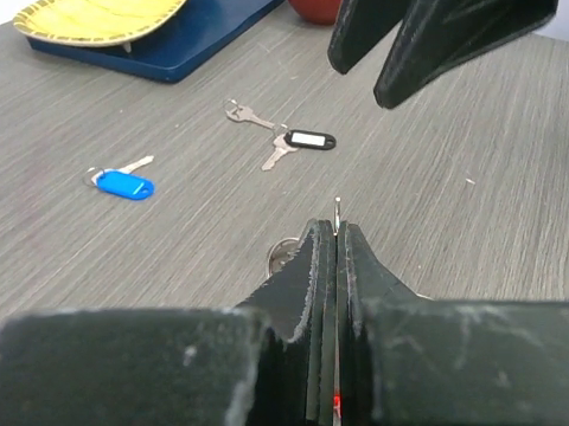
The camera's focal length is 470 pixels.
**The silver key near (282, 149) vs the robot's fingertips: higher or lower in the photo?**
higher

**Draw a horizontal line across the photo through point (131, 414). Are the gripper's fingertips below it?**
no

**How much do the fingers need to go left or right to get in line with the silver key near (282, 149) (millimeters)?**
left by 53 millimeters

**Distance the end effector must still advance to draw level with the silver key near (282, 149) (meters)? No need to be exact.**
0.21 meters

